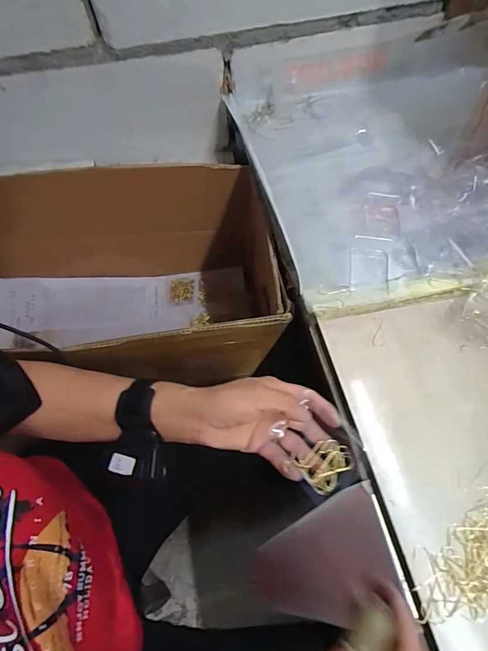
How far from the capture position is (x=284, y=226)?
54.8 cm

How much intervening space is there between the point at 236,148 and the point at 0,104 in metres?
0.430

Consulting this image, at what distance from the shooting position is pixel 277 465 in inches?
13.98

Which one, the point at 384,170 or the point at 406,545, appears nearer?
the point at 406,545

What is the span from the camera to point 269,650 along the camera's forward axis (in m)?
0.450

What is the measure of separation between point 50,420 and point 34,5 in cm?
59.2

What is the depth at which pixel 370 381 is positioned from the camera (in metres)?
0.421

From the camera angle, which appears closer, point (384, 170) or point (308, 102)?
point (384, 170)

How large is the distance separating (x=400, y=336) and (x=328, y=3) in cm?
56.4

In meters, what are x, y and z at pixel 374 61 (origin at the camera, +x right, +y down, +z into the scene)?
(0.242, -0.489, 0.700)

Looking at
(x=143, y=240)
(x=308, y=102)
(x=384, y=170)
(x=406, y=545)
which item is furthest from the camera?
(x=143, y=240)

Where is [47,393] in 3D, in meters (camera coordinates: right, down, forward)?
(-0.197, 0.068, 0.378)

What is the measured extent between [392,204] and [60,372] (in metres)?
0.496

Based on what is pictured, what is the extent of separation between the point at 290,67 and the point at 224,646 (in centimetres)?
89.5

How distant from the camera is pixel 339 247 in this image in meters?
0.516

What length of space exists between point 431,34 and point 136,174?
590mm

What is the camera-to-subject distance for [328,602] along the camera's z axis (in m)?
0.397

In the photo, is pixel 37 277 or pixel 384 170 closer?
pixel 384 170

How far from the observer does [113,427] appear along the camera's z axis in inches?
14.68

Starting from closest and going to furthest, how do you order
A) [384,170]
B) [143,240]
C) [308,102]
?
1. [384,170]
2. [308,102]
3. [143,240]

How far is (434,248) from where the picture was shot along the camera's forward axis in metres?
0.509

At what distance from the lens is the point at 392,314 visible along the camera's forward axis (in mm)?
465

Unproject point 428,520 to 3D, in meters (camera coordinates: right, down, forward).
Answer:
(0.167, 0.177, 0.342)
